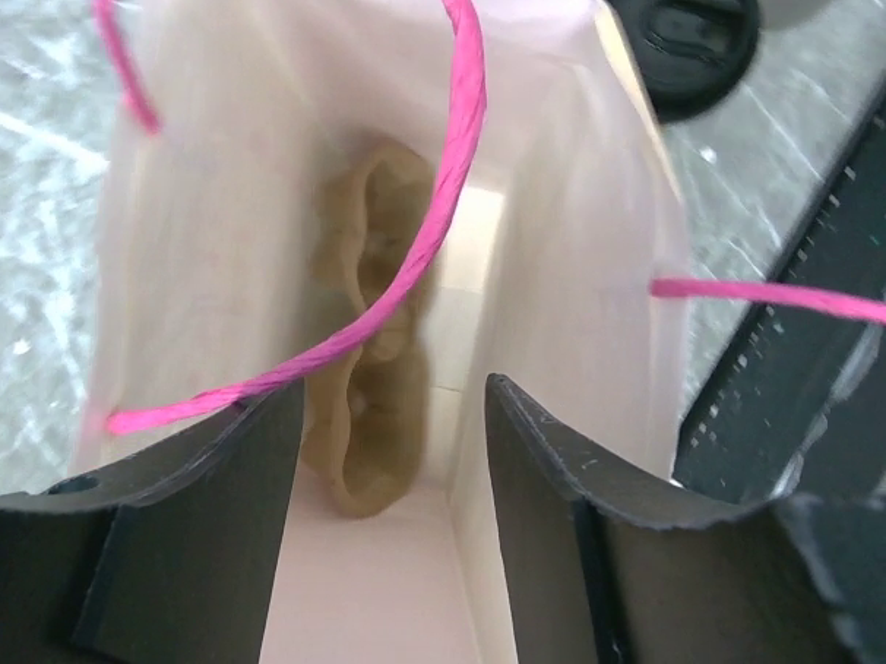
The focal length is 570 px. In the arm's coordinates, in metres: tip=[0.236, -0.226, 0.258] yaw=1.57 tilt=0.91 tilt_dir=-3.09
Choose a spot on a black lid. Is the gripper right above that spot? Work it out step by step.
Black lid: at (689, 13)
Spot straight below the gripper: (430, 353)
Gap right in the picture: about 0.131 m
Gap up in the picture: about 0.174 m
Picture right, in the arm's axes = (cos(yaw), sin(yaw)) = (cos(1.57), sin(1.57)) = (0.001, 1.000)
Picture up, in the arm's axes = (-sin(yaw), cos(yaw)) = (-1.000, 0.001)
Move = gap right * picture right + gap up * picture up = 0.131 * (0.001, 1.000) + 0.174 * (-1.000, 0.001) = (-0.174, 0.131) m
New position = tip + move = (0.236, -0.226) + (-0.174, 0.131) = (0.062, -0.095) m
Distance to move = sqrt((-0.174)^2 + 0.131^2) = 0.218 m
Lined up (within 0.02 m)? 0.218 >= 0.02, so no
